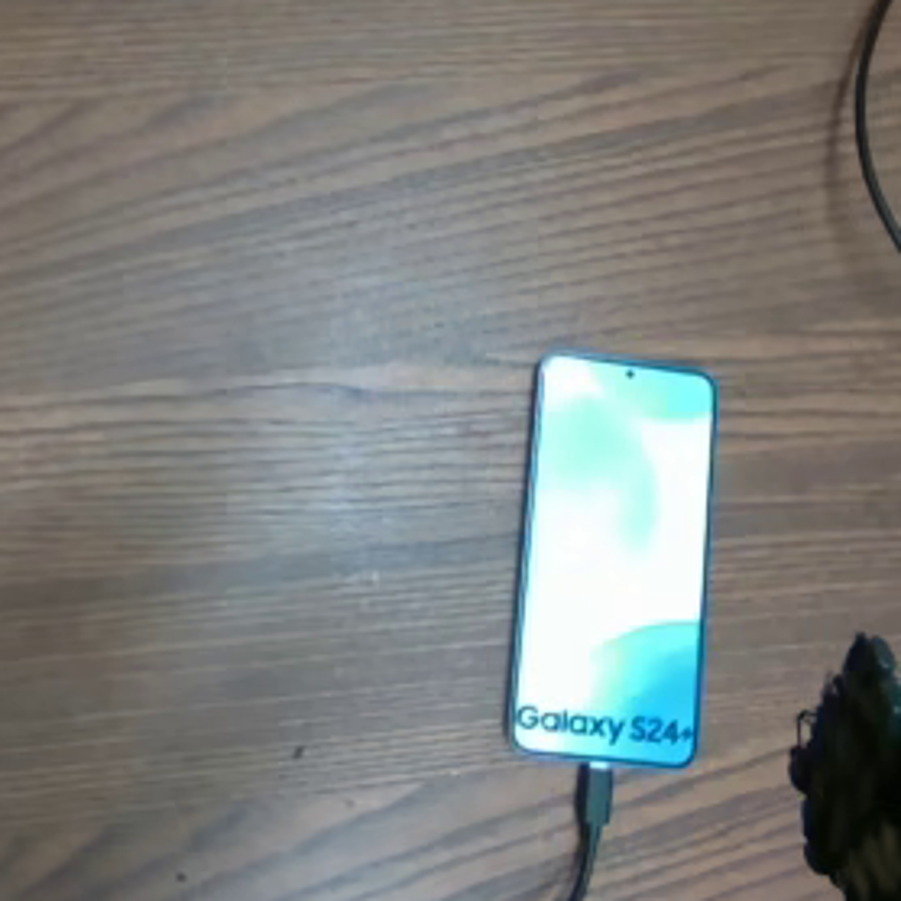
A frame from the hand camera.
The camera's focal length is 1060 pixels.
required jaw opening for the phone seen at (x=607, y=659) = 7.4 centimetres
